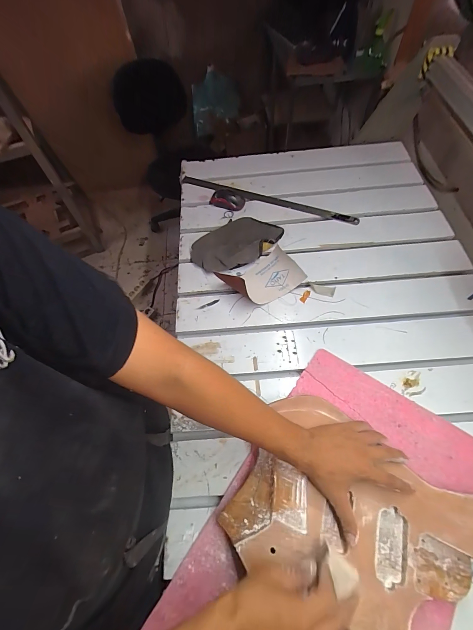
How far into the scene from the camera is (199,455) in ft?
1.690

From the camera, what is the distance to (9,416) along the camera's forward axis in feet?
0.668

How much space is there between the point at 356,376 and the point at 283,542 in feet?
0.989

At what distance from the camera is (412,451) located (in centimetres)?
48.7

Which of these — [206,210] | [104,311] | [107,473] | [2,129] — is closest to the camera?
[104,311]

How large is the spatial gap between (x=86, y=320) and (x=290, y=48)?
1519mm

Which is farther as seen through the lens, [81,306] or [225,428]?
[225,428]

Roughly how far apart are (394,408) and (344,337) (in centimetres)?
15.9

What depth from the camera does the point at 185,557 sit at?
44.5 cm

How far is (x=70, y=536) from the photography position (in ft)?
0.824

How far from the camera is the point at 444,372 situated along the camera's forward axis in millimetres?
558

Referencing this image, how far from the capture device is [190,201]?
823 mm

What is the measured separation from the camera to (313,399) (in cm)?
49.5

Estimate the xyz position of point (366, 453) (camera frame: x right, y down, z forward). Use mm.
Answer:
(188, 201, 418)

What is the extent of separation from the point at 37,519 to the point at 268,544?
0.317 meters

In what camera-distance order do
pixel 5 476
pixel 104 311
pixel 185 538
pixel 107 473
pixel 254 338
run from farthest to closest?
pixel 254 338
pixel 185 538
pixel 107 473
pixel 104 311
pixel 5 476

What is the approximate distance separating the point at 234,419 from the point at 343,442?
18.1 centimetres

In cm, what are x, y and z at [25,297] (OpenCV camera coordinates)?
(-15.8, -1.3, 21.5)

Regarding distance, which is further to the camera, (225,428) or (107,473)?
(225,428)

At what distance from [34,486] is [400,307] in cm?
66.9

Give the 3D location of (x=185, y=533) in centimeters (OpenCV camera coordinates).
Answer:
(-8.2, 35.0, 46.0)

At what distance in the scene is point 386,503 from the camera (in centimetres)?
41.8
